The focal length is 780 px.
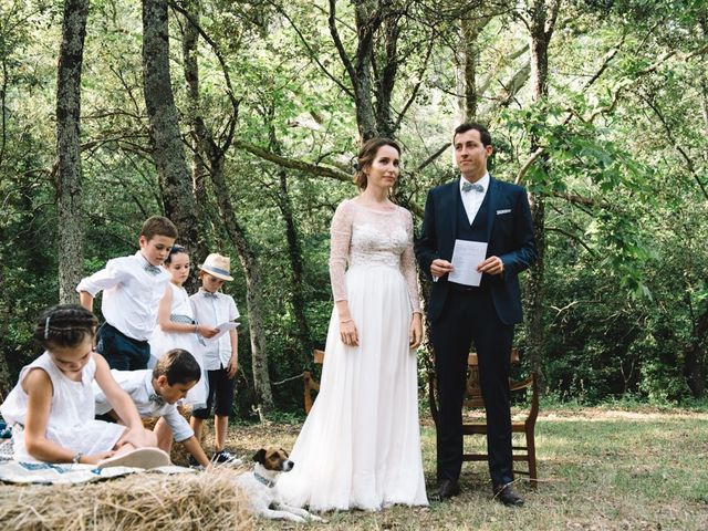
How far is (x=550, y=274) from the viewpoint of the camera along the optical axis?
21.0m

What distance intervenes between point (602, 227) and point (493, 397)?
6.60 meters

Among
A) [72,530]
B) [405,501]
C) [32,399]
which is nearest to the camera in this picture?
[72,530]

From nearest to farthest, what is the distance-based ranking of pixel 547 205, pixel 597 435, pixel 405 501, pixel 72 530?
pixel 72 530 → pixel 405 501 → pixel 597 435 → pixel 547 205

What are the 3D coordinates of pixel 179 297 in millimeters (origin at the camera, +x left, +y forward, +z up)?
(1432, 6445, -259)

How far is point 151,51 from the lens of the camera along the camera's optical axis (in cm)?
700

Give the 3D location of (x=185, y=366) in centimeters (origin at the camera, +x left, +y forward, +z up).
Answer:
(89, 414, -53)

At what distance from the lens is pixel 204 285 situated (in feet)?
23.3

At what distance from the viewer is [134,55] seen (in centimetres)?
1384

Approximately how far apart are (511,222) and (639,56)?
7.61m

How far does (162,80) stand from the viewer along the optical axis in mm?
6969

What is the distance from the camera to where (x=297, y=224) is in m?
20.9

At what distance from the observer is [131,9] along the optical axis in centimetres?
1553

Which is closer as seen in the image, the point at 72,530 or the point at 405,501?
the point at 72,530

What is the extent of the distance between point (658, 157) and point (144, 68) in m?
11.2

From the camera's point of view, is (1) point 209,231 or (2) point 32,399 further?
(1) point 209,231

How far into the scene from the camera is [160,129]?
22.5ft

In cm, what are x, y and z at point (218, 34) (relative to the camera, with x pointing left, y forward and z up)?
(178, 1027, 302)

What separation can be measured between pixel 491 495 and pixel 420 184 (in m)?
8.22

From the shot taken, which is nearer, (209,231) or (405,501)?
(405,501)

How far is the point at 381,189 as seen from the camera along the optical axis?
17.4 feet

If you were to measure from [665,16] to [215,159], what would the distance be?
7.82 meters

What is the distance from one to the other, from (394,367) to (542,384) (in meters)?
12.3
